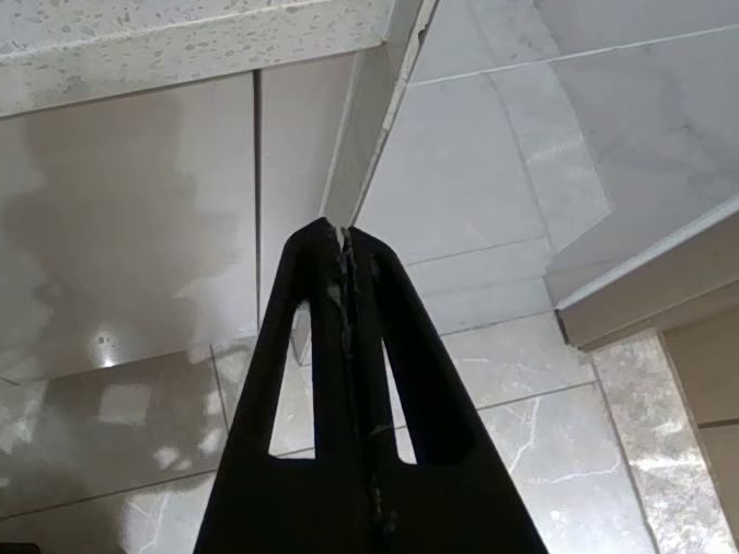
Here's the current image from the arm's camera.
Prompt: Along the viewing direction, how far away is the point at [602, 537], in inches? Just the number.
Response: 43.6

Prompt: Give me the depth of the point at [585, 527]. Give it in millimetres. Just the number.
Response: 1105

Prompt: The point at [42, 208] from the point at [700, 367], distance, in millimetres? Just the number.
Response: 1003

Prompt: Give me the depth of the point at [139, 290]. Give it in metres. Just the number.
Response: 0.713

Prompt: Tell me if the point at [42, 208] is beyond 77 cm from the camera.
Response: No.

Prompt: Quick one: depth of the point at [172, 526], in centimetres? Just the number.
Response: 104.0

